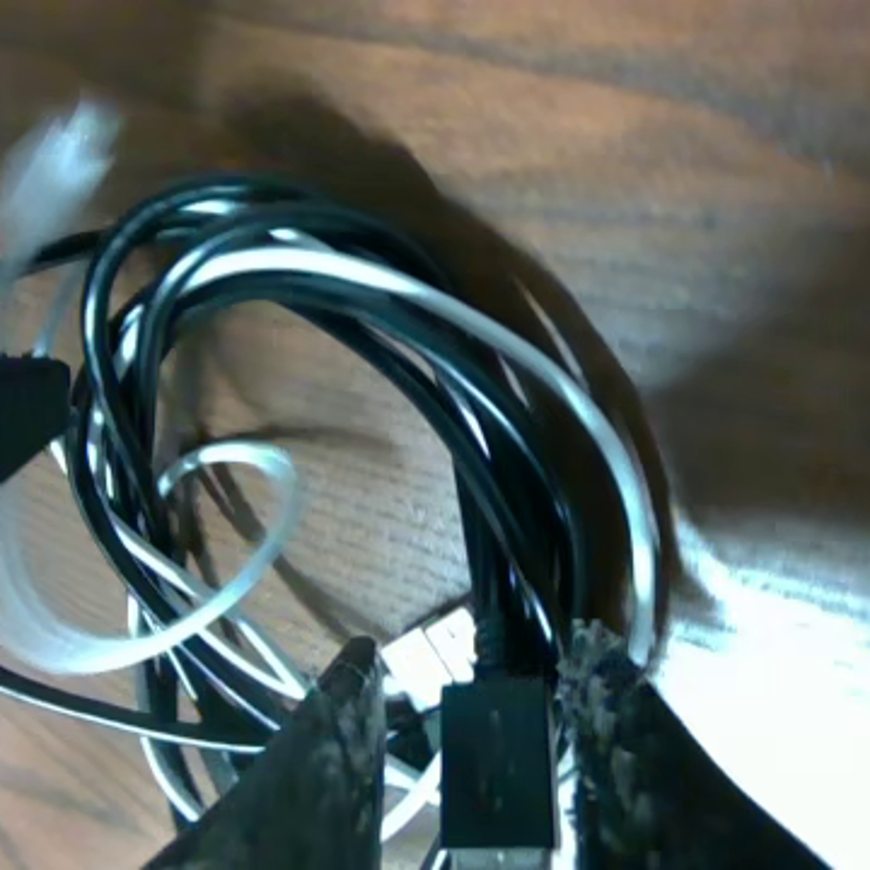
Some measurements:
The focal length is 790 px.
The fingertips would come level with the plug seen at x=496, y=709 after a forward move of 5 millimeters.
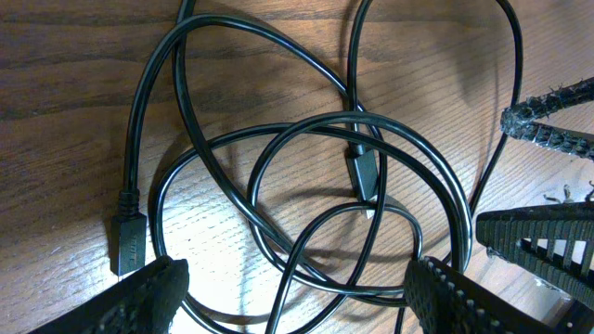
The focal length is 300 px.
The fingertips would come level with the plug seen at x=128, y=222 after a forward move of 17 millimeters.
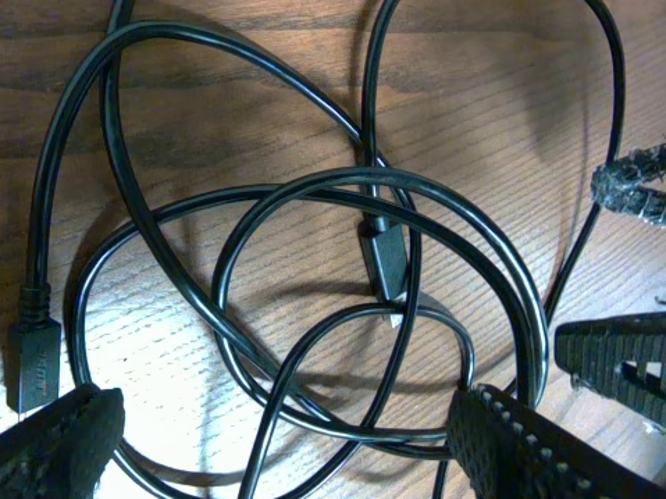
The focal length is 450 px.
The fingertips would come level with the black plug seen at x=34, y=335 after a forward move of 17 millimeters.
